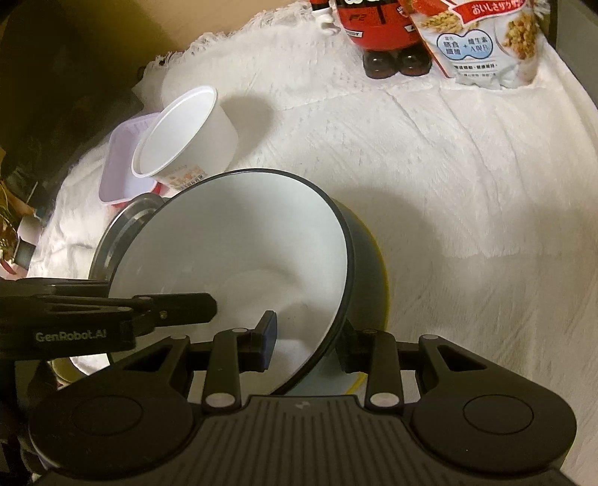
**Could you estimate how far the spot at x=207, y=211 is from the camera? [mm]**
160 millimetres

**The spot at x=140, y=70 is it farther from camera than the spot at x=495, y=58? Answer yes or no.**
yes

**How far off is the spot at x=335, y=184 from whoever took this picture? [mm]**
260 millimetres

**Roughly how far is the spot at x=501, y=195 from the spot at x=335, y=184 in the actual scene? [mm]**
152 millimetres

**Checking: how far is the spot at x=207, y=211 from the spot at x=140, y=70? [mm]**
524 millimetres

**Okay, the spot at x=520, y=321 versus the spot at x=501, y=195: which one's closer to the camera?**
the spot at x=520, y=321

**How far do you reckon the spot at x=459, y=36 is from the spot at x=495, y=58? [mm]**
47 millimetres

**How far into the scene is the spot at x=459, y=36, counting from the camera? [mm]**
181 millimetres

